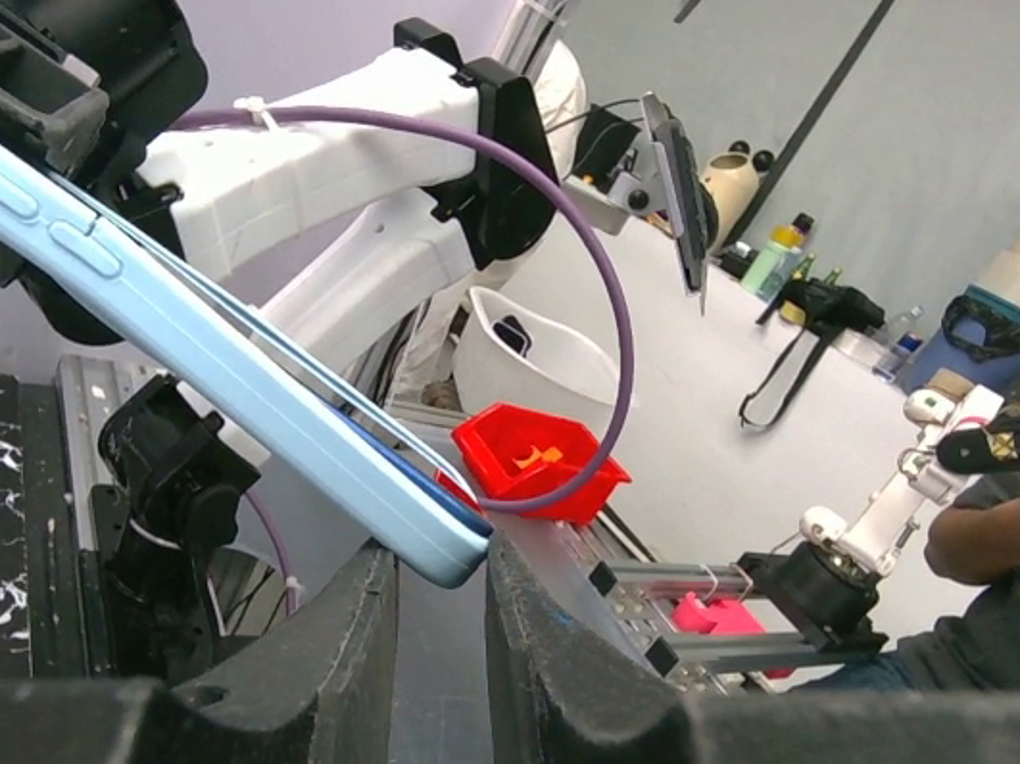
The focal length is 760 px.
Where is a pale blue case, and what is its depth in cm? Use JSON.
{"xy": [137, 283], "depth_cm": 11.5}
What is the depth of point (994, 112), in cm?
213.7
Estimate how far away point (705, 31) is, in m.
2.831
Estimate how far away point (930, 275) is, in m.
2.201
